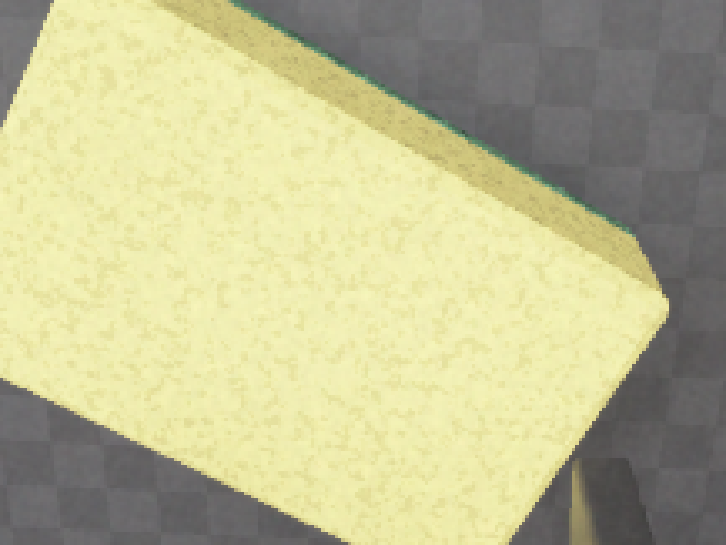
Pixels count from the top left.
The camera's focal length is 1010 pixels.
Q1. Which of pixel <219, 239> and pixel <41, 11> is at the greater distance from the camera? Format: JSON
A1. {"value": "pixel <41, 11>"}

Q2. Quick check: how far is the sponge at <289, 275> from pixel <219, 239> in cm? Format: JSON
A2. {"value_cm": 1.1}

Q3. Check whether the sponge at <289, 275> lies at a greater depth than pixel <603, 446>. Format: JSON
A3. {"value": false}

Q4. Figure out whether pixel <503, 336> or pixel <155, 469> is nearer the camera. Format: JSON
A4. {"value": "pixel <503, 336>"}

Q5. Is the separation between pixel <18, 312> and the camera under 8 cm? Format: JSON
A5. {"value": false}

